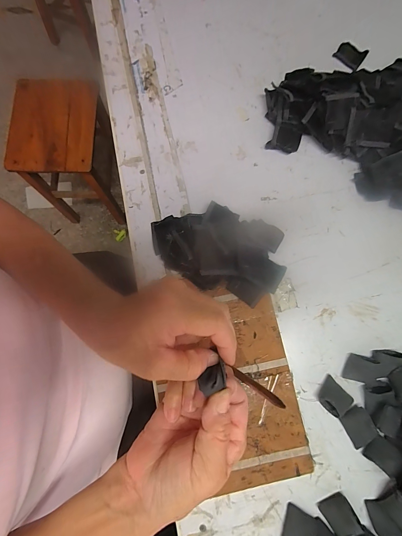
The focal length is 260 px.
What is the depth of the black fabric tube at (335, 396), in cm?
34.6
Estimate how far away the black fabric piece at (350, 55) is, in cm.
48.8
